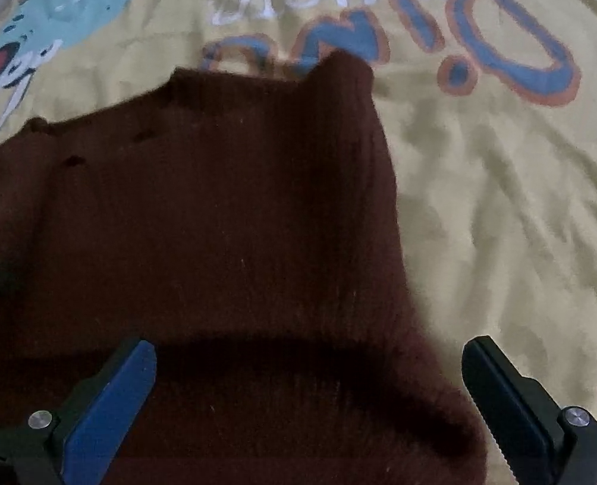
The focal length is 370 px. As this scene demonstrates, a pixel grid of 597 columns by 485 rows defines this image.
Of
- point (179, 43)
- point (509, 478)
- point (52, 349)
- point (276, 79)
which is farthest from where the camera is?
point (179, 43)

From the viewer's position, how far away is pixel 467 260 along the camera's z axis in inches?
7.42

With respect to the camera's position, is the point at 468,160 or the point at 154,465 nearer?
the point at 154,465

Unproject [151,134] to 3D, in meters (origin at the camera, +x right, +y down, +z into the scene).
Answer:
(-0.113, -0.082, 0.258)

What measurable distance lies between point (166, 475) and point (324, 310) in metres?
0.124

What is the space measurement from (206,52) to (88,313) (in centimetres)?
25.1

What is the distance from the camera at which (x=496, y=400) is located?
8.2 centimetres

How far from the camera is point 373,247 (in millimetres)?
177

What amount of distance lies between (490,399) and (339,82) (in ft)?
0.616

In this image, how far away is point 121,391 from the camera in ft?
0.283

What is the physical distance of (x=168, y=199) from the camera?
0.227 meters

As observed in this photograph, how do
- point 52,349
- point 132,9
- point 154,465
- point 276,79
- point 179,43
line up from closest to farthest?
1. point 154,465
2. point 52,349
3. point 276,79
4. point 179,43
5. point 132,9

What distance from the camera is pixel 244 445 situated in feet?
0.523

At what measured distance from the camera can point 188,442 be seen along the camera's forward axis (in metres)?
0.164

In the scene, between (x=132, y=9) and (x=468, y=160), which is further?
(x=132, y=9)

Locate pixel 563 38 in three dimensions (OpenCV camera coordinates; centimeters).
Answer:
(27.4, -21.1, 26.4)

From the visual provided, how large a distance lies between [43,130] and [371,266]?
33.6 cm

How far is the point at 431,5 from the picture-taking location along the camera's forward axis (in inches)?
12.09

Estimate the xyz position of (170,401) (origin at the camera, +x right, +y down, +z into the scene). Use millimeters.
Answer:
(-68, 84, 174)

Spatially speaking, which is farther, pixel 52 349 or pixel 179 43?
pixel 179 43

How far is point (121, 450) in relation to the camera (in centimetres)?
16.5

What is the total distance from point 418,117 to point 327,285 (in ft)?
0.465

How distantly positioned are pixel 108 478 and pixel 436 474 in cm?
17.6
